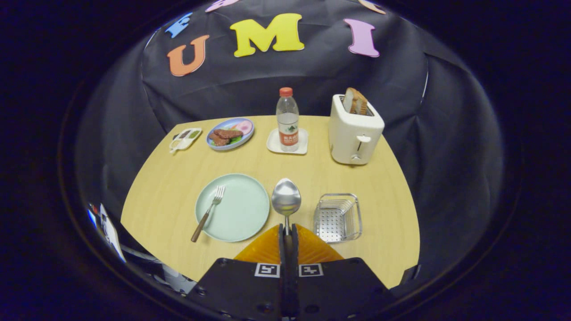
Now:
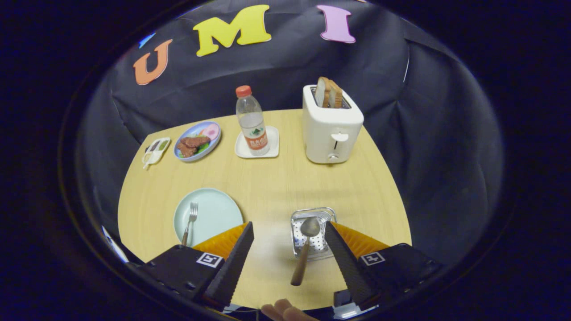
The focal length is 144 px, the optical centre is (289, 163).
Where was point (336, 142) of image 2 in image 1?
[360, 144]
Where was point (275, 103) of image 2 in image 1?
[306, 108]
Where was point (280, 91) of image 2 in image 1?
[310, 98]
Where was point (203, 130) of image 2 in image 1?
[236, 125]
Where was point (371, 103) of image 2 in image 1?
[392, 116]
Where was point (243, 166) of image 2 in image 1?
[273, 159]
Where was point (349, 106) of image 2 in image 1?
[372, 114]
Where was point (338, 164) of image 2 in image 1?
[360, 166]
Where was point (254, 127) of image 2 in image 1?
[290, 124]
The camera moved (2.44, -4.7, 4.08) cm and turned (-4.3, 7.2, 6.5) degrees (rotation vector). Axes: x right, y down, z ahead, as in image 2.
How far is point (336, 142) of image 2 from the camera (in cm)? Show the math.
Match in image 1: (360, 144)
Lens distortion: too large to triangulate
Depth by eye ≈ 32.2 cm
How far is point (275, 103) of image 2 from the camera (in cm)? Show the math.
Match in image 1: (306, 108)
Lens distortion: too large to triangulate
Depth by eye ≈ 66.1 cm
